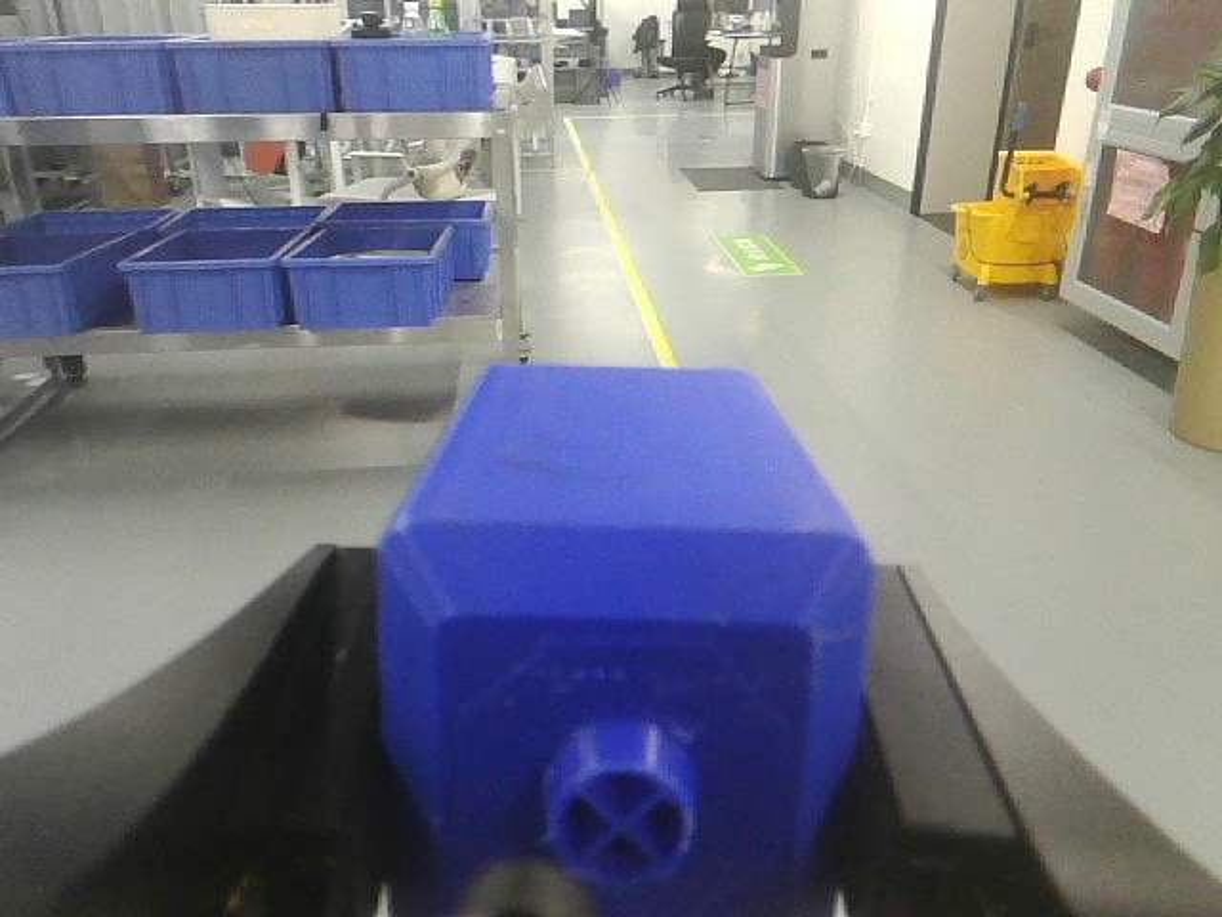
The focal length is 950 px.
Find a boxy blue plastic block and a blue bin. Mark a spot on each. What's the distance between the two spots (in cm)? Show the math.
Boxy blue plastic block: at (625, 577), depth ~ 7.7 cm
Blue bin: at (340, 291), depth ~ 203.7 cm
Difference across the image ~ 60.3 cm
Depth difference = 203.7 - 7.7 = 196.0 cm
Total distance = sqrt(difference across the image**2 + depth difference**2) = sqrt(60.3**2 + 196.0**2) = 205.1 cm
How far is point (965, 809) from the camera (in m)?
0.07
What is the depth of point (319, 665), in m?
0.09
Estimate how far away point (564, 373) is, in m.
0.13
